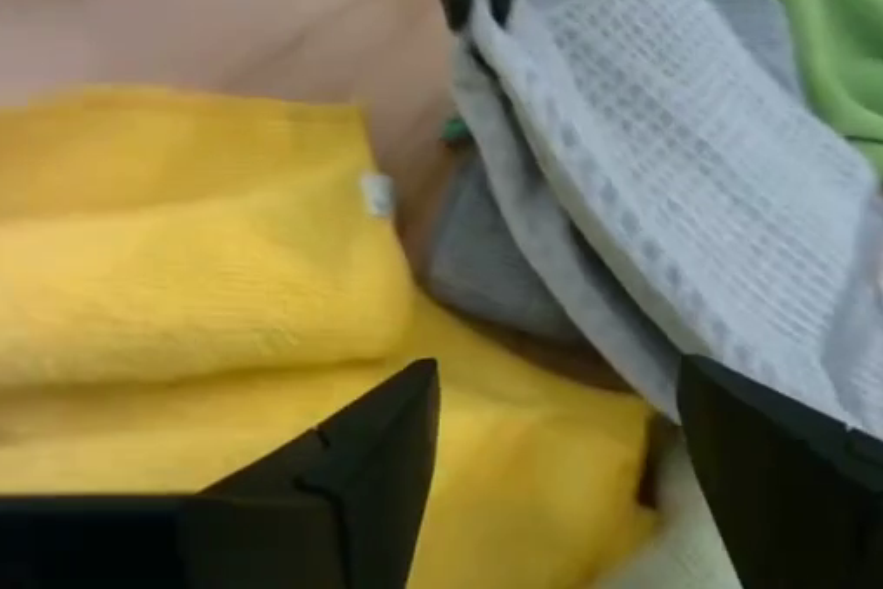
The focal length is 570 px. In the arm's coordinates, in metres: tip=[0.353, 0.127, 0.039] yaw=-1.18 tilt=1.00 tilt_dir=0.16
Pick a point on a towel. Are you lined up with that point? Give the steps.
Towel: pixel (171, 235)
Where the gripper would land, going straight down: (502, 431)
Gap right in the picture ≈ -0.080 m
Gap up in the picture ≈ 0.030 m
Picture right, in the arm's axes = (cos(yaw), sin(yaw)) = (cos(-1.18), sin(-1.18)) = (0.381, -0.925)
Picture up, in the arm's axes = (-sin(yaw), cos(yaw)) = (0.925, 0.381)
Move = gap right × picture right + gap up × picture up = -0.080 × (0.381, -0.925) + 0.030 × (0.925, 0.381) = (-0.003, 0.085) m
Target = tip + move = (0.353, 0.127) + (-0.003, 0.085) = (0.350, 0.212) m
Length of the move = √((-0.003)² + 0.085²) = 0.085 m
Lined up (within 0.02 m)? 0.085 ≥ 0.02, so no
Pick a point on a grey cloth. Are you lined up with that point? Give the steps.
Grey cloth: pixel (715, 191)
Where the gripper would land, going straight down: (502, 431)
Gap right in the picture ≈ 0.069 m
Gap up in the picture ≈ 0.086 m
Picture right, in the arm's axes = (cos(yaw), sin(yaw)) = (cos(-1.18), sin(-1.18)) = (0.381, -0.925)
Picture up, in the arm's axes = (-sin(yaw), cos(yaw)) = (0.925, 0.381)
Move = gap right × picture right + gap up × picture up = 0.069 × (0.381, -0.925) + 0.086 × (0.925, 0.381) = (0.106, -0.031) m
Target = tip + move = (0.353, 0.127) + (0.106, -0.031) = (0.459, 0.096) m
Length of the move = √(0.106² + (-0.031)²) = 0.110 m
Lined up (within 0.02 m)? 0.110 ≥ 0.02, so no
